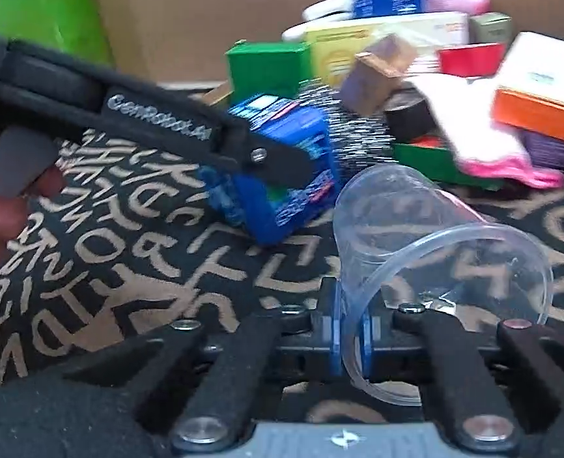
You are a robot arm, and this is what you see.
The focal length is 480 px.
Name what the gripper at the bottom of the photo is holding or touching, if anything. A clear plastic cup
closer to camera: the point at 480,0 or the point at 3,148? the point at 3,148
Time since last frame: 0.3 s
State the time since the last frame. The time since the last frame is 0.3 s.
Please tell me the depth of the green panel seen at 44,2 as seen from the camera. 45.0 centimetres
Please compute the straight-line distance between the green panel seen at 44,2 and the point at 127,267. 37.7 centimetres
I'd like the distance from the camera to the point at 74,77. 12.9 centimetres
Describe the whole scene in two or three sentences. A close-up view shows black mechanical grippers over a dark cloth printed with tan lettering. A clear plastic cup is in the foreground, and a blue package is by the other gripper arm. Behind them is a pile of colorful boxes and other small items, including green, red, yellow and orange ones.
